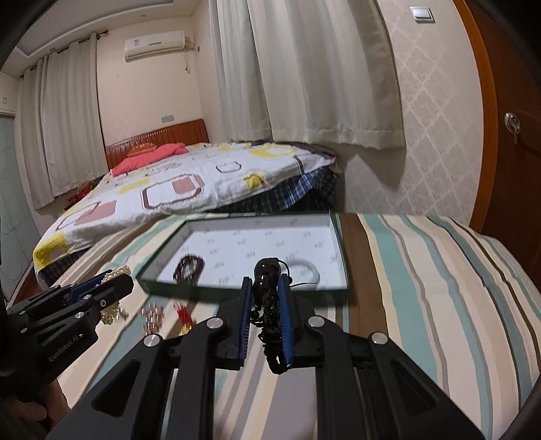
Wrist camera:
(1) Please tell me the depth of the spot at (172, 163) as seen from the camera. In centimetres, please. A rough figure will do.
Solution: roughly 135 cm
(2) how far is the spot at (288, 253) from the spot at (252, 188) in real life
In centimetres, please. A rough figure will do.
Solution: roughly 51 cm
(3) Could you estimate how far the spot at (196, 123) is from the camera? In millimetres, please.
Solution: roughly 2378 mm
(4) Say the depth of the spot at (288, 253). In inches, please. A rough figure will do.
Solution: roughly 14 in
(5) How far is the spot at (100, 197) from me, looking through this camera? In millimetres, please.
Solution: roughly 812 mm
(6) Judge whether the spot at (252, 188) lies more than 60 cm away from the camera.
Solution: yep
